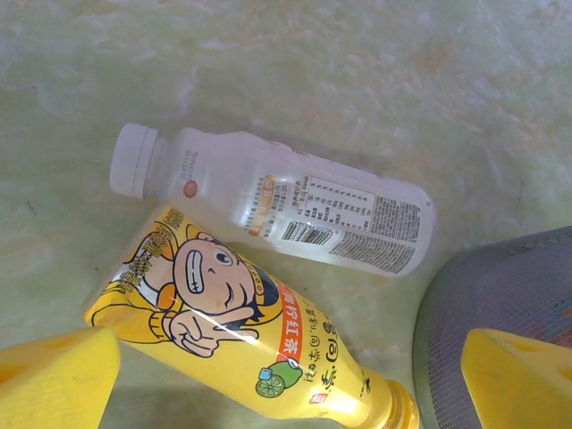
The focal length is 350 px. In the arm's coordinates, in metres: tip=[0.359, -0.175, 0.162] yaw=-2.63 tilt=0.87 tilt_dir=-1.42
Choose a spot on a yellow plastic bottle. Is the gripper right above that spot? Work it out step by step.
Yellow plastic bottle: at (185, 299)
Where the gripper would land: (228, 319)
Offset right in the image ~ -0.021 m
Offset up in the image ~ 0.008 m
Image right, in the arm's axes = (cos(yaw), sin(yaw)) = (cos(-2.63), sin(-2.63)) = (-0.872, -0.490)
Image up, in the arm's axes = (-sin(yaw), cos(yaw)) = (0.490, -0.872)
Move = offset right * image right + offset up * image up = -0.021 * (-0.872, -0.490) + 0.008 * (0.490, -0.872) = (0.022, 0.003) m
Goal = tip + move = (0.359, -0.175) + (0.022, 0.003) = (0.381, -0.172) m
Length of the move = sqrt(0.022**2 + 0.003**2) = 0.022 m
Lined up (within 0.02 m)? 0.022 >= 0.02, so no
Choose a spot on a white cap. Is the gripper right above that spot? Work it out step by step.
White cap: at (136, 140)
Where the gripper would land: (228, 319)
Offset right in the image ~ -0.051 m
Offset up in the image ~ 0.091 m
Image right, in the arm's axes = (cos(yaw), sin(yaw)) = (cos(-2.63), sin(-2.63)) = (-0.872, -0.490)
Image up, in the arm's axes = (-sin(yaw), cos(yaw)) = (0.490, -0.872)
Move = offset right * image right + offset up * image up = -0.051 * (-0.872, -0.490) + 0.091 * (0.490, -0.872) = (0.089, -0.054) m
Goal = tip + move = (0.359, -0.175) + (0.089, -0.054) = (0.448, -0.229) m
Length of the move = sqrt(0.089**2 + (-0.054)**2) = 0.104 m
Lined up (within 0.02 m)? 0.104 >= 0.02, so no
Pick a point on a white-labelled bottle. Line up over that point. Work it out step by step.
White-labelled bottle: at (263, 194)
Where the gripper would land: (228, 319)
Offset right in the image ~ 0.016 m
Offset up in the image ~ 0.065 m
Image right, in the arm's axes = (cos(yaw), sin(yaw)) = (cos(-2.63), sin(-2.63)) = (-0.872, -0.490)
Image up, in the arm's axes = (-sin(yaw), cos(yaw)) = (0.490, -0.872)
Move = offset right * image right + offset up * image up = 0.016 * (-0.872, -0.490) + 0.065 * (0.490, -0.872) = (0.018, -0.065) m
Goal = tip + move = (0.359, -0.175) + (0.018, -0.065) = (0.377, -0.240) m
Length of the move = sqrt(0.018**2 + (-0.065)**2) = 0.067 m
Lined up to begin with (within 0.02 m)? 0.067 >= 0.02, so no
